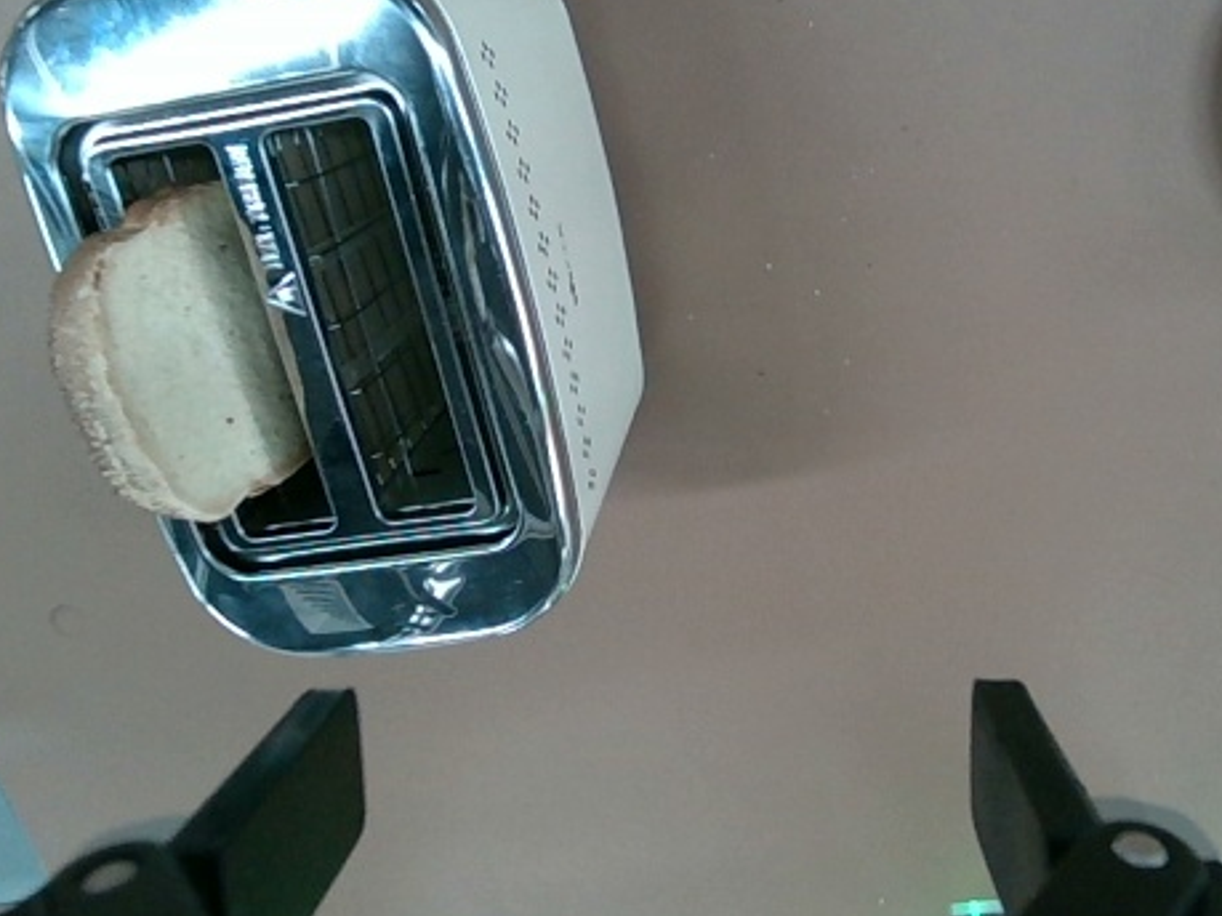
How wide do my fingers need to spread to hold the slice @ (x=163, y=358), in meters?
0.068 m.
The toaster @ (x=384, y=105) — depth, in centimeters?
31.1 cm.
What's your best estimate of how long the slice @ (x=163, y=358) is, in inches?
3.8 in.
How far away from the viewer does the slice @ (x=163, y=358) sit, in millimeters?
318 mm.
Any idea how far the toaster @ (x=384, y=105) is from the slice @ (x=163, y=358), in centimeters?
10.5 cm.
